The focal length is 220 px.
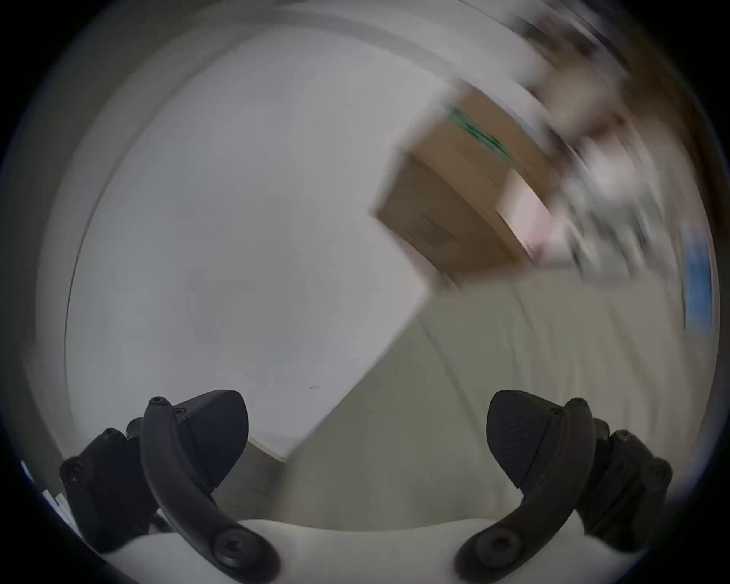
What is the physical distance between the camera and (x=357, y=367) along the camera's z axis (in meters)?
1.111

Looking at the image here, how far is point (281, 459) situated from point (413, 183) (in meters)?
1.628

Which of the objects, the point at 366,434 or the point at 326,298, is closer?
the point at 366,434

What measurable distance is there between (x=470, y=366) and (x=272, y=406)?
1091 millimetres

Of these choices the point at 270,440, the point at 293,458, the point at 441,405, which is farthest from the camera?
the point at 270,440

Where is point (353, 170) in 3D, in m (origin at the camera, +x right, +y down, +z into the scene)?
(-0.062, -0.674, 1.074)

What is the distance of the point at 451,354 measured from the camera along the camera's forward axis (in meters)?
0.685

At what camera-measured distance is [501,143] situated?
1.683ft

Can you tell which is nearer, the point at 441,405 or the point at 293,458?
the point at 441,405

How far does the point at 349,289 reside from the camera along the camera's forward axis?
1.098 meters

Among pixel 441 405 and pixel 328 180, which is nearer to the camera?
pixel 441 405

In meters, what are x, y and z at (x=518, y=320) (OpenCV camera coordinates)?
(0.434, 0.079, 0.509)

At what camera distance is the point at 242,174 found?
100.6cm

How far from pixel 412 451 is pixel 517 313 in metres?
0.486

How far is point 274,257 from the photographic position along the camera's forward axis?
3.461 feet

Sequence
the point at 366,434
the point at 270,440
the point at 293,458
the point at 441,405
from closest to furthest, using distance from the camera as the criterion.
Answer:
the point at 441,405
the point at 366,434
the point at 293,458
the point at 270,440

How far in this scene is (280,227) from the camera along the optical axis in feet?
3.449

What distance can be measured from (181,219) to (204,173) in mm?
322

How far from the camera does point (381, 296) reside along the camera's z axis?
1114 mm

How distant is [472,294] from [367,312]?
1.726ft

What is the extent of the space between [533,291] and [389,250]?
0.734 meters

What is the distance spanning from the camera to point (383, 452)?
0.545 m

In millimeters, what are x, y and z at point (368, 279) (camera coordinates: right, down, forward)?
(17, -68, 1106)
